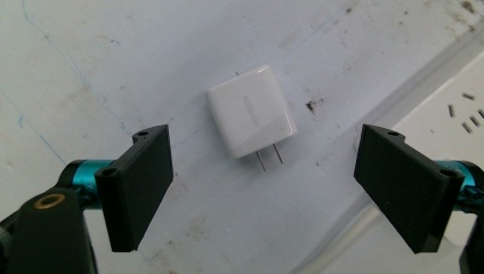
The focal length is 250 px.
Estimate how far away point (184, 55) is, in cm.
18.2
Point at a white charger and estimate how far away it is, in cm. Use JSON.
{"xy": [252, 118], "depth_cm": 15.6}
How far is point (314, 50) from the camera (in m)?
0.181
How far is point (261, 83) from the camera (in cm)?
15.6
